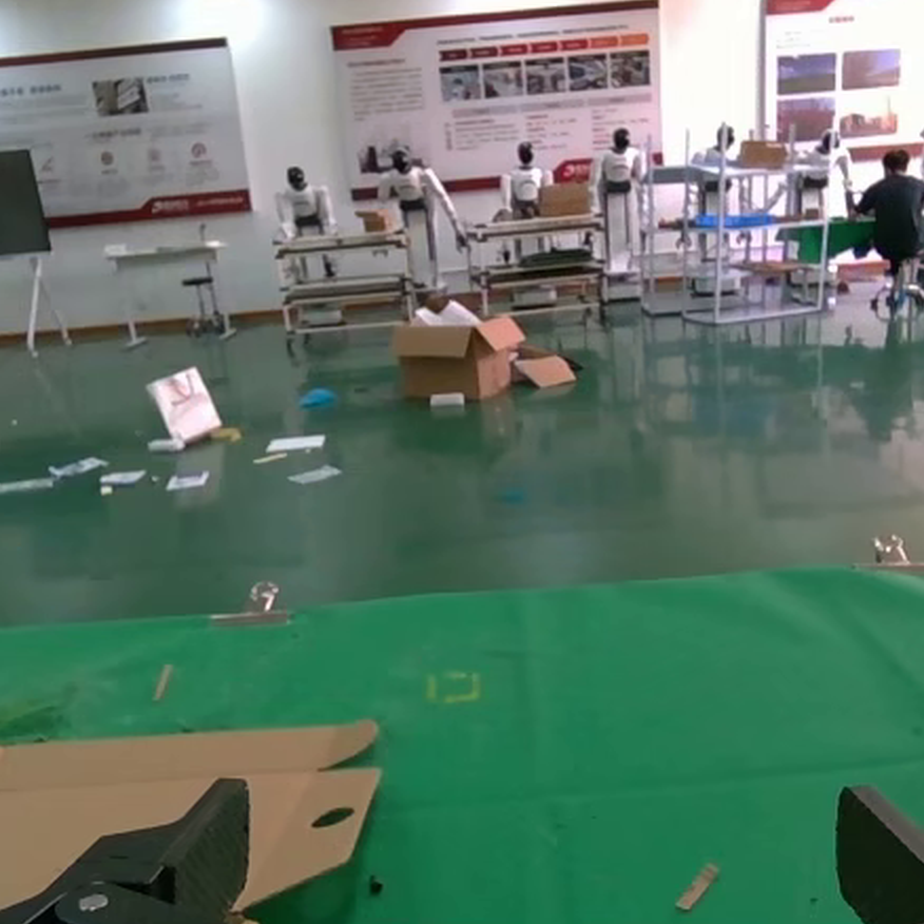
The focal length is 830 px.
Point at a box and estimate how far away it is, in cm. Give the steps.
Position in the image: (444, 359)
Edge pixels: (401, 365), (508, 356)
Apparent size = sqrt((508 - 401)^2 + (365 - 356)^2) = 107 px
Actual size ≈ 58.7 cm
Depth = focal length * actual size / apparent size = 830 * 58.7 / 107 = 455.3 cm
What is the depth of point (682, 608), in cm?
71.9
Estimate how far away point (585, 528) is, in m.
2.890
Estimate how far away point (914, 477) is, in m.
3.144
